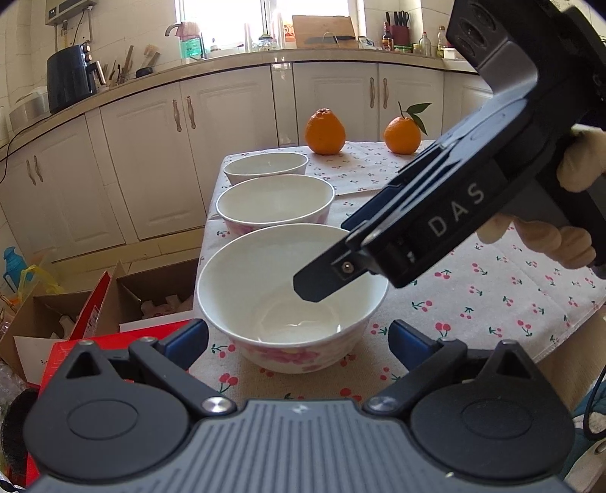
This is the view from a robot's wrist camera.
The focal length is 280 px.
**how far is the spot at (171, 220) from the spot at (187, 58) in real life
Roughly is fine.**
about 90 centimetres

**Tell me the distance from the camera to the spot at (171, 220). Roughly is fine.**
about 122 centimetres

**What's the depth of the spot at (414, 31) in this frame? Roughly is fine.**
about 116 centimetres

